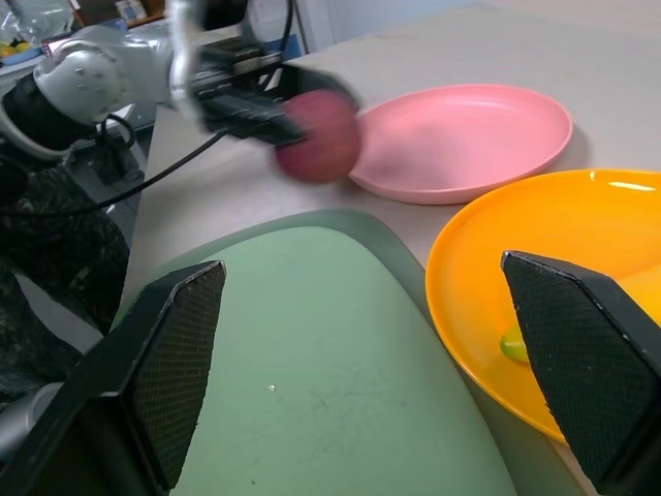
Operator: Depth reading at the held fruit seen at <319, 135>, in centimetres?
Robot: around 24.1 cm
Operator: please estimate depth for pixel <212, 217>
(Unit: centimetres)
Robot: around 36.9 cm
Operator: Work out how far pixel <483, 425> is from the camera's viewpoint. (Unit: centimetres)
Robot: around 17.7 cm
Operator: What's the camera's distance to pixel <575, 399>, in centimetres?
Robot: around 7.3 cm
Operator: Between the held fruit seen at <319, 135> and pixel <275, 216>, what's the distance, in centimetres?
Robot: around 12.0 cm
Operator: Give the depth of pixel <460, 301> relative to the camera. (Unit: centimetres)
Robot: around 22.6 cm
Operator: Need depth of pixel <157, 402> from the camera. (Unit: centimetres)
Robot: around 6.4 cm
